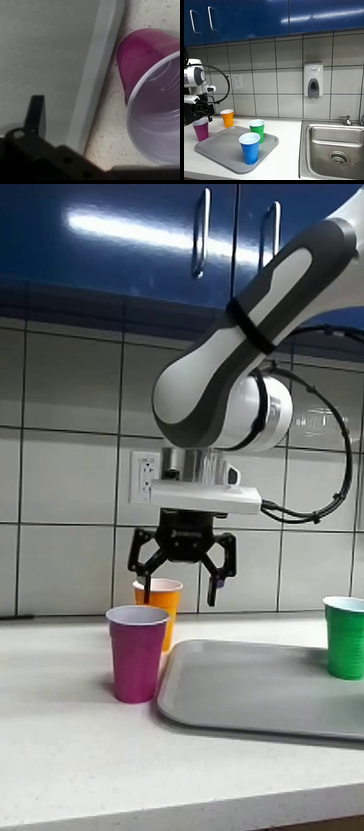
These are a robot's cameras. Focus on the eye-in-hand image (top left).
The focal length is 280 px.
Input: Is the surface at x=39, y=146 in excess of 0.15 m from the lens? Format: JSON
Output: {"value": false}
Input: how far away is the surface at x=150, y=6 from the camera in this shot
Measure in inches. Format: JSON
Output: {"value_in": 11.0}
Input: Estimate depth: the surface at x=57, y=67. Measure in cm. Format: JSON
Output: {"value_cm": 29.3}
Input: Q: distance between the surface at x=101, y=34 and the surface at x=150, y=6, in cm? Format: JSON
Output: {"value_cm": 5.6}
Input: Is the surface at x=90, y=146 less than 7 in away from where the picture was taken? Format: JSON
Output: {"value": false}
